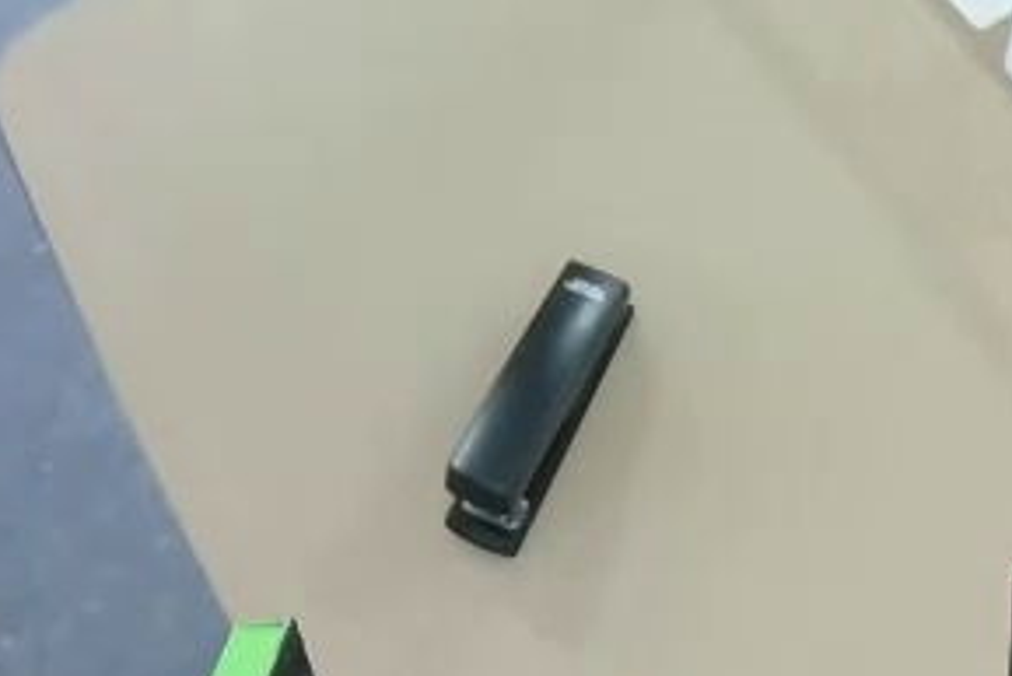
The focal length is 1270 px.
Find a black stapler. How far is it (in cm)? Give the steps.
Location: (509, 457)
Edges: (468, 537), (598, 270)
Apparent size = sqrt((598 - 468)^2 + (537 - 270)^2) = 297 px
Actual size ≈ 11.9 cm
Depth = focal length * actual size / apparent size = 1270 * 11.9 / 297 = 50.9 cm
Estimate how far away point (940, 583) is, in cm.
49.1
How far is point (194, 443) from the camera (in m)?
0.535
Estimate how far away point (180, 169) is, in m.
0.591
